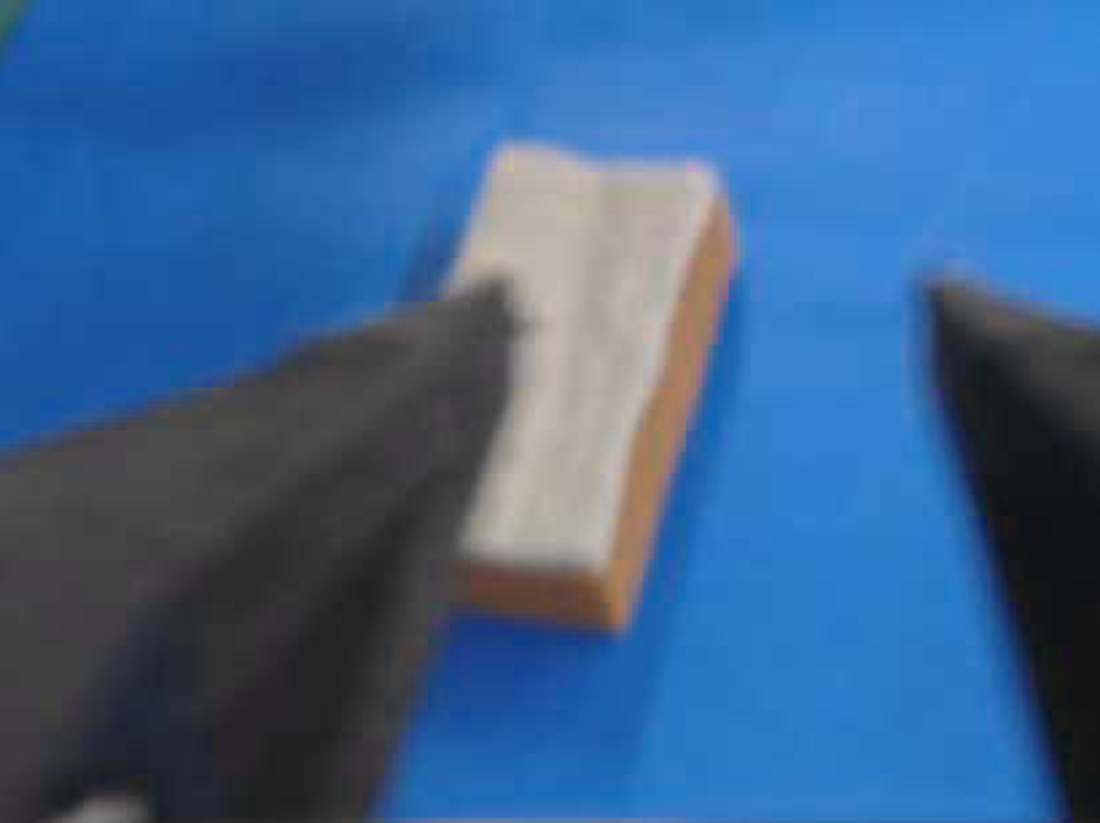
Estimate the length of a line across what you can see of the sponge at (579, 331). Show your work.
True size ≈ 10.5 cm
Edge pixels: (530, 618), (609, 163)
Apparent size = √((609 - 530)² + (618 - 163)²) = 462 px
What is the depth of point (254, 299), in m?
0.419
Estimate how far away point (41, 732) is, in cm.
9.4
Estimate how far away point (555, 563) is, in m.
0.329
